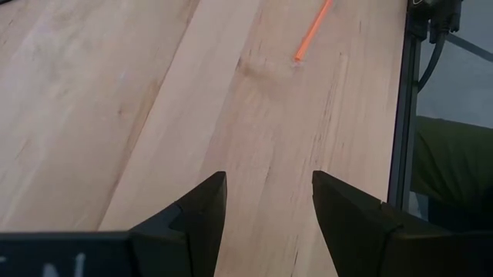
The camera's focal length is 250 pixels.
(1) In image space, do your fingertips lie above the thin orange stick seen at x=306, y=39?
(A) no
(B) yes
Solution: A
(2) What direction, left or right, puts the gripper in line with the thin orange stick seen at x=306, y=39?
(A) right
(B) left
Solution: A
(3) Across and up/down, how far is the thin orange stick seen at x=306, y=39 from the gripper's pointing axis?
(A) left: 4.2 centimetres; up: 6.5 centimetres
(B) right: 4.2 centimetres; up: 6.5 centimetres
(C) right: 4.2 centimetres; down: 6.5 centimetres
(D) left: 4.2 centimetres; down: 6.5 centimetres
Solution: B
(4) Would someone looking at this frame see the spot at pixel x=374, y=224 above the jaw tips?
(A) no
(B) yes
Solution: A
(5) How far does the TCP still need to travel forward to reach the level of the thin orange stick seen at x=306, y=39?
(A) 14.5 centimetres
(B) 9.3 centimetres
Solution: A
